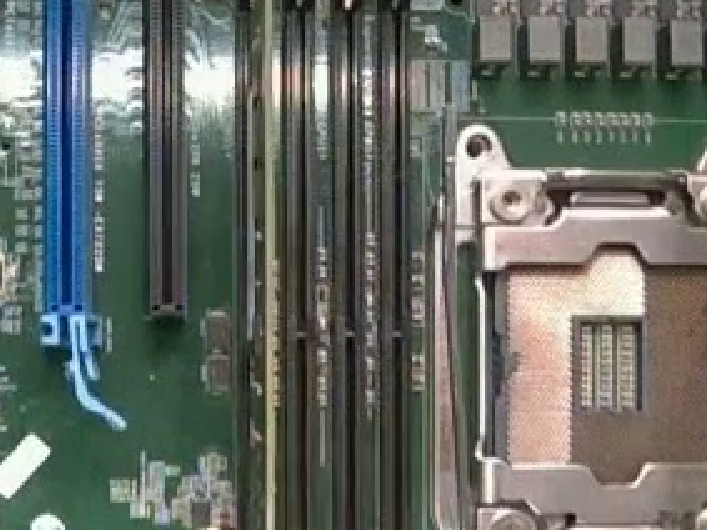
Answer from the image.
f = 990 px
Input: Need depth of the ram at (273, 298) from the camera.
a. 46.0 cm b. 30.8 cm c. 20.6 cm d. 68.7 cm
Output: c.
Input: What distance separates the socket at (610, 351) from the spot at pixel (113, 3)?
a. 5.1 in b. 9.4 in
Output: a.
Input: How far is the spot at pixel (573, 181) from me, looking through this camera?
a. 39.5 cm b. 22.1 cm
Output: b.
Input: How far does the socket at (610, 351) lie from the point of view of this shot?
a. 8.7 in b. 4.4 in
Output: a.
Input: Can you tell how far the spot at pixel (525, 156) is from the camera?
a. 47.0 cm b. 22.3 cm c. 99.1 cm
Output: b.
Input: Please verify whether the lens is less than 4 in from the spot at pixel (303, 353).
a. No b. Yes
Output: a.
